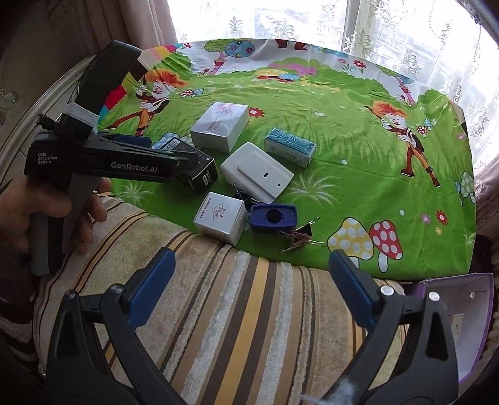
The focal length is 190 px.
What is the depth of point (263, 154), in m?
0.25
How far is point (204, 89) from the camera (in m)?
0.41
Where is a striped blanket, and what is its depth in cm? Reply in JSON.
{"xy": [239, 326], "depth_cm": 11.0}
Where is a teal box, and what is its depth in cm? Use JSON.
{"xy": [290, 146], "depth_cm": 25.1}
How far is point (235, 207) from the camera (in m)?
0.19
